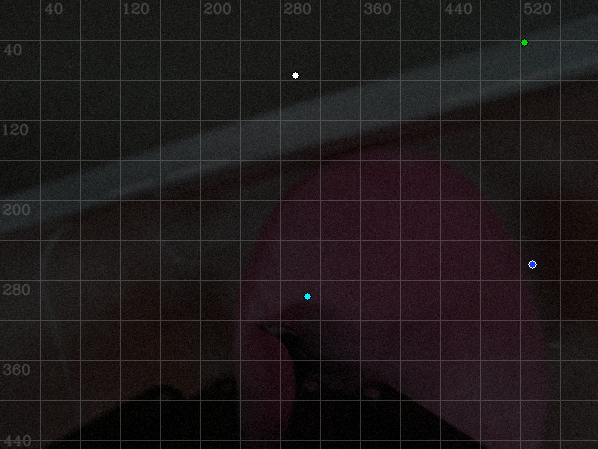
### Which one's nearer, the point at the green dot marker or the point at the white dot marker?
the point at the green dot marker

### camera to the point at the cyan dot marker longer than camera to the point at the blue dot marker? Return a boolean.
false

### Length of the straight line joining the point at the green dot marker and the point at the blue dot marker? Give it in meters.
0.191 m

